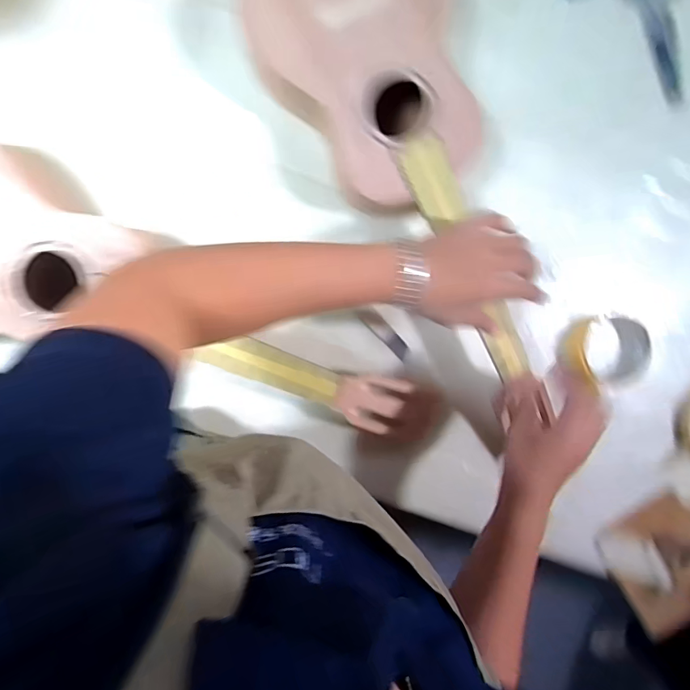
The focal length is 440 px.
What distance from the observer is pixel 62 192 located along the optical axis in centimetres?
46.5

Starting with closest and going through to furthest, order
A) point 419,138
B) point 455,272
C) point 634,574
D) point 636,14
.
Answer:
1. point 455,272
2. point 419,138
3. point 636,14
4. point 634,574

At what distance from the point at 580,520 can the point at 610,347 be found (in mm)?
219

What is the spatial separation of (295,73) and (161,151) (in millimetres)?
178

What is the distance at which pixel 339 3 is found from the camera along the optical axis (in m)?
0.41

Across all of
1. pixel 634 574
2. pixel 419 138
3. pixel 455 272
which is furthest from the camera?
pixel 634 574

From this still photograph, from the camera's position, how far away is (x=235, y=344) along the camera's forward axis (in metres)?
0.44

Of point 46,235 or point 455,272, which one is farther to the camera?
point 46,235

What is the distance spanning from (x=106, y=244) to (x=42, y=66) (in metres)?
0.21

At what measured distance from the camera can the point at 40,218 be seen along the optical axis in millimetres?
425

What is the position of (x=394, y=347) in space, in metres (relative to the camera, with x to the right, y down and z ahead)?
(0.058, 0.003, 0.511)

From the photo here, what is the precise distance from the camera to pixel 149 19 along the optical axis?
47.1 centimetres

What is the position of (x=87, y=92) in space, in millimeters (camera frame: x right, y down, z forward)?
(-278, -272, 474)

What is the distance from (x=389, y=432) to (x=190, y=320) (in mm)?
286

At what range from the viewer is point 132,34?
47.3 cm

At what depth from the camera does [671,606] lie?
0.53m

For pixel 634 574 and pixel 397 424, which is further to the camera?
pixel 634 574

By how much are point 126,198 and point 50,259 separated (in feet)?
0.39

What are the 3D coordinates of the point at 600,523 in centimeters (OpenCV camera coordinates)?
(31.6, 22.1, 54.1)

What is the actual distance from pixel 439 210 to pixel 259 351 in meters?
0.23

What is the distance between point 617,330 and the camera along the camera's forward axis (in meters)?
0.50

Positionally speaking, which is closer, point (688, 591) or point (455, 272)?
point (455, 272)

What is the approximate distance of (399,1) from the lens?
413mm
